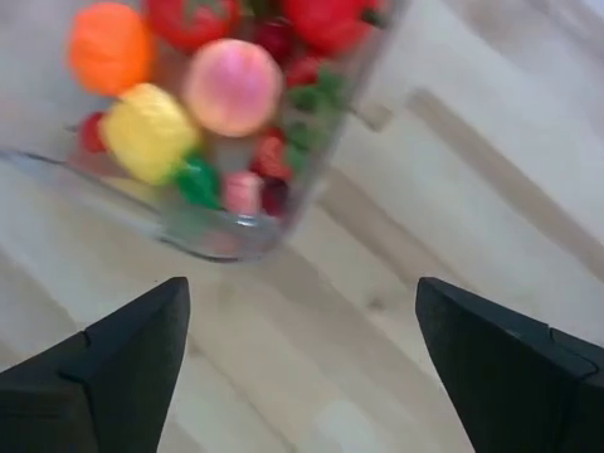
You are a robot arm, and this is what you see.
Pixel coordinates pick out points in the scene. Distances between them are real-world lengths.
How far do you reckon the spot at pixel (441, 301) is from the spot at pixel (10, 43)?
31.5 centimeters
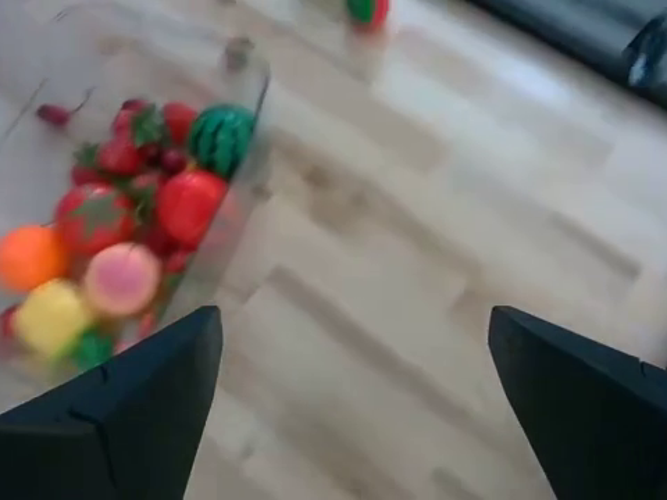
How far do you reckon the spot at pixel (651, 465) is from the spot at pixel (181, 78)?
45.1 centimeters
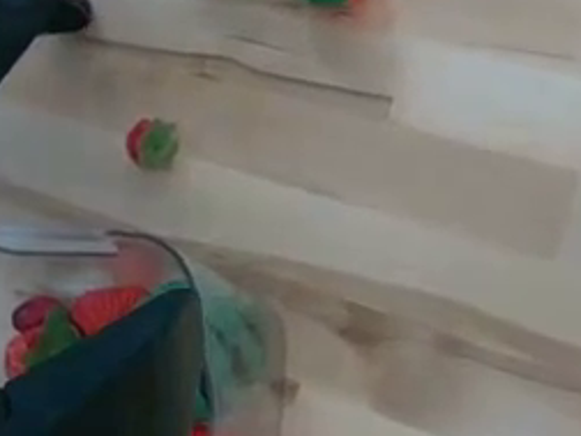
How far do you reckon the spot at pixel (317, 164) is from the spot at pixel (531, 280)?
12.0 centimeters
